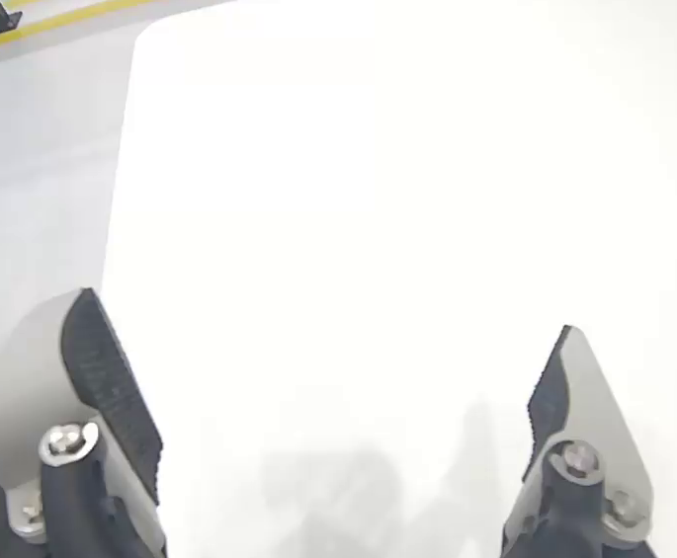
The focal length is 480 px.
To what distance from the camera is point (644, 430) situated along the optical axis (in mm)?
180

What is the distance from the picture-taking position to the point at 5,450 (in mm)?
78

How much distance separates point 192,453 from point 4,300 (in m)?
1.13

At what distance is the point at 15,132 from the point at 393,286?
5.112ft

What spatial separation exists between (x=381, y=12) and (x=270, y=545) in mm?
355

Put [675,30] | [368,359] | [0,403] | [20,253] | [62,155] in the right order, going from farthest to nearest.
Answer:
[62,155]
[20,253]
[675,30]
[368,359]
[0,403]

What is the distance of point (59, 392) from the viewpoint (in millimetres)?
82

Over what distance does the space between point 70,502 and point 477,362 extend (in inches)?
6.64

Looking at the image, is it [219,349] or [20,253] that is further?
[20,253]

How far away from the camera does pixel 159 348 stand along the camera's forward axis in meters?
0.22

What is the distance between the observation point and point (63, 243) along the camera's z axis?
3.715 feet

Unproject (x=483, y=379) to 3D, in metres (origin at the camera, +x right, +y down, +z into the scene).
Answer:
(0.061, 0.042, 0.198)

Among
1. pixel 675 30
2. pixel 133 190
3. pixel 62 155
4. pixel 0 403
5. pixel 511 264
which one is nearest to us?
pixel 0 403

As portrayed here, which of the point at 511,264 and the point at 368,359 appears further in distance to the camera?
the point at 511,264

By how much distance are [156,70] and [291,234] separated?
199 mm

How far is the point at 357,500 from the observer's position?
0.577 ft

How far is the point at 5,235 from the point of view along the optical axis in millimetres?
1158

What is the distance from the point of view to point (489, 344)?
0.21 metres

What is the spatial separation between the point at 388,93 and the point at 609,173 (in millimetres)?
137

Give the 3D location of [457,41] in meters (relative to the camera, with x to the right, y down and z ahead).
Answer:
(0.079, -0.160, 0.327)

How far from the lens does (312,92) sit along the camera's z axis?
0.31 meters

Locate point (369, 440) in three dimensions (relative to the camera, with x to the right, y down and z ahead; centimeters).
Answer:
(1.3, 6.6, 18.8)
